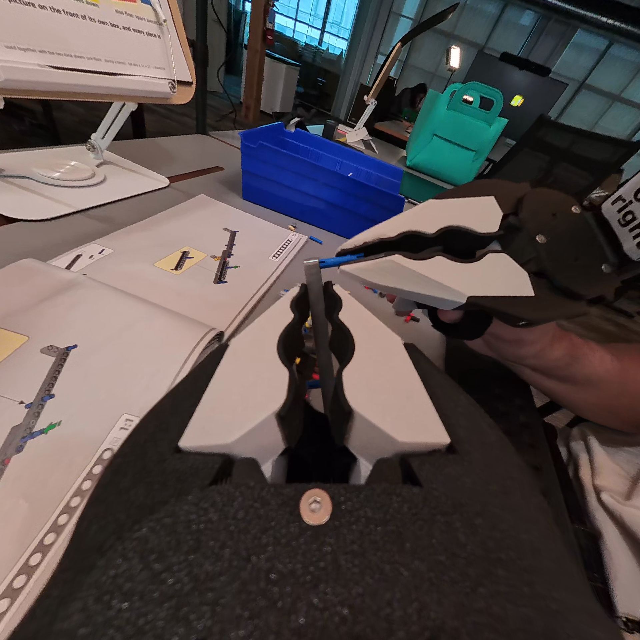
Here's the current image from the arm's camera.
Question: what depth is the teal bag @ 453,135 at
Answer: It's 106.3 cm away.

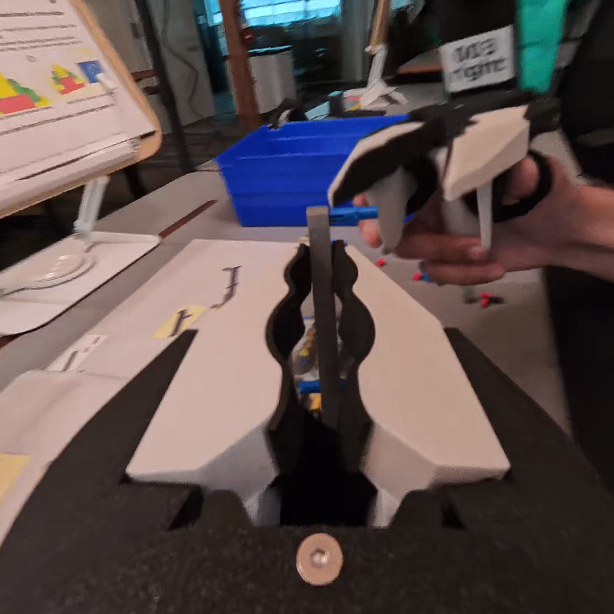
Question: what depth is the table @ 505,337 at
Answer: It's 31.1 cm away.

